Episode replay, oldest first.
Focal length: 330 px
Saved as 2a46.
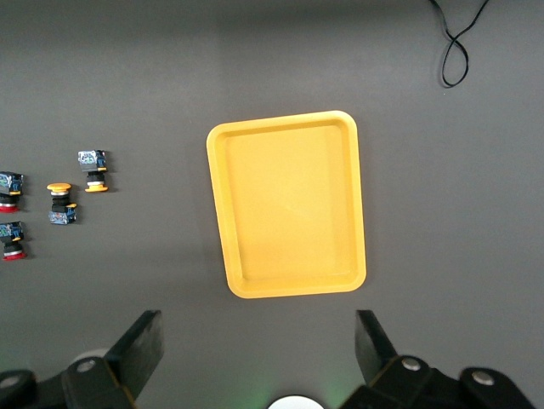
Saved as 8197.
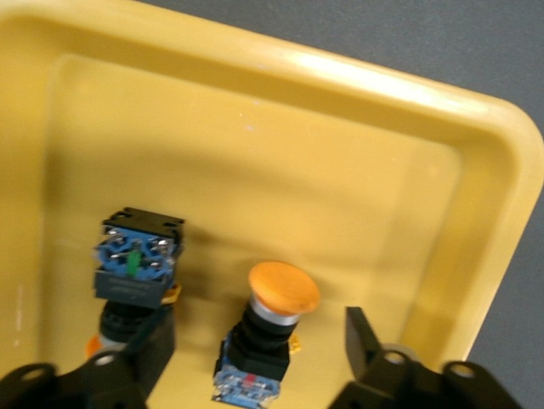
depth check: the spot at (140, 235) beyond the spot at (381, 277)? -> no
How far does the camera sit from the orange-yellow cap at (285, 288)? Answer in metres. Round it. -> approximately 0.17 m
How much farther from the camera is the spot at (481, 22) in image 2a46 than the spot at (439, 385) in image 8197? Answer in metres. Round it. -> 0.43 m
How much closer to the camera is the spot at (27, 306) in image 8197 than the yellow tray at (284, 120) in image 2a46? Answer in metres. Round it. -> 0.39 m
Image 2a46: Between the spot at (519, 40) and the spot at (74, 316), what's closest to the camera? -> the spot at (519, 40)
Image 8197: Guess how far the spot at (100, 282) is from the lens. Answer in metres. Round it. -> approximately 0.16 m
